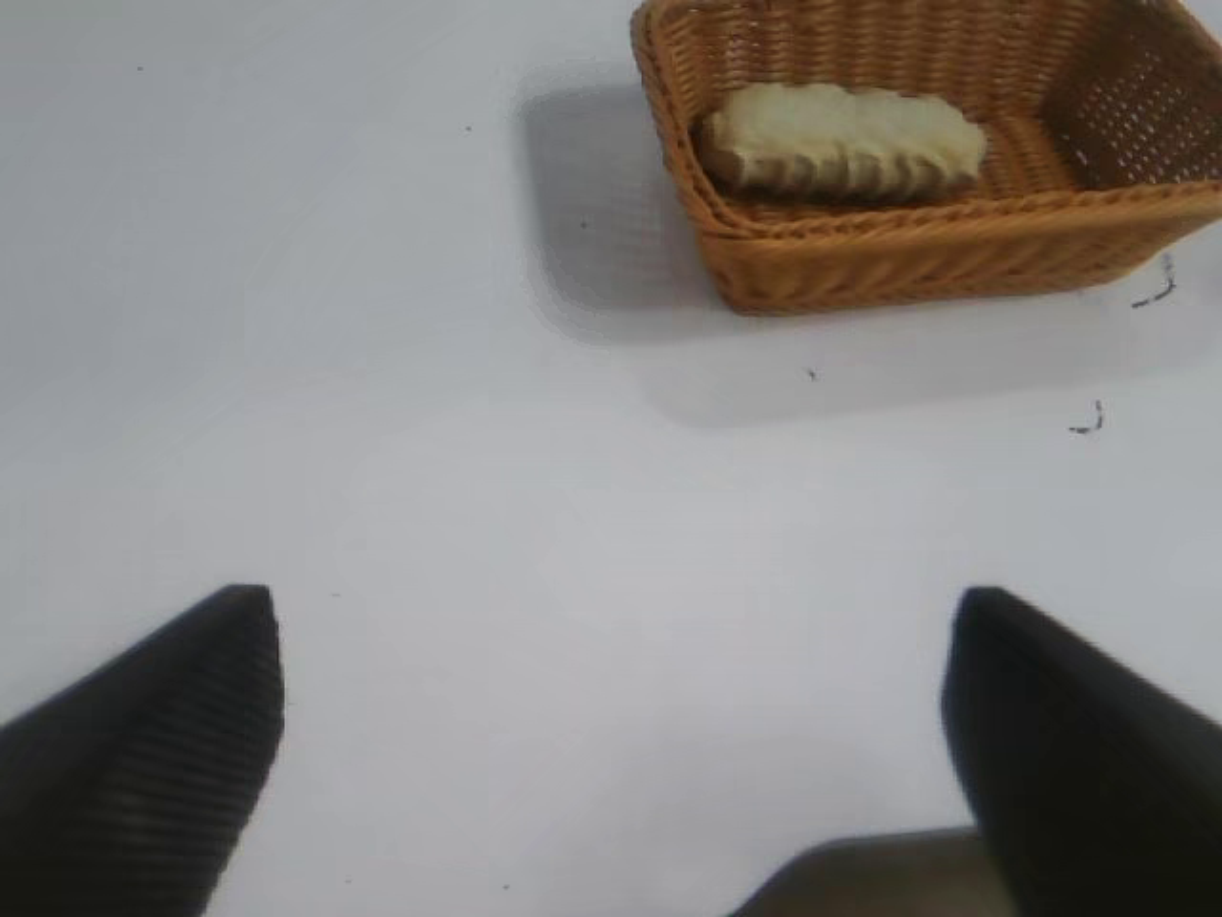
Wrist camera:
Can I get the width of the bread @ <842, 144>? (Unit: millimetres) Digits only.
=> 54
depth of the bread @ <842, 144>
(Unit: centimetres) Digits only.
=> 44.3
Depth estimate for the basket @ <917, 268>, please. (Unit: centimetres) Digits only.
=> 40.8
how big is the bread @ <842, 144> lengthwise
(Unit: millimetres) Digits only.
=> 131
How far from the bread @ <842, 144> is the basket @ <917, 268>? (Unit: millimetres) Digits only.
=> 74
